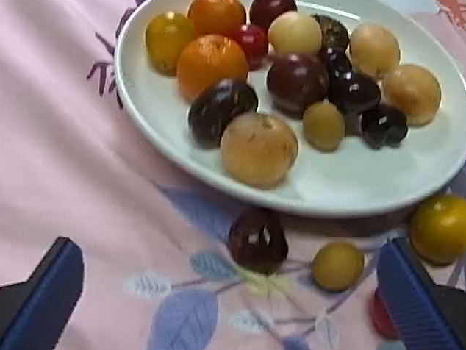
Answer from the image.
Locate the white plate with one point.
(375,184)
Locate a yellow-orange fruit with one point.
(445,227)
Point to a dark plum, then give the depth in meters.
(259,239), 0.215 m
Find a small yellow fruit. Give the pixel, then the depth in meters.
(338,264), 0.210 m
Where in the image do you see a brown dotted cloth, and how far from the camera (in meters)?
No brown dotted cloth in view.
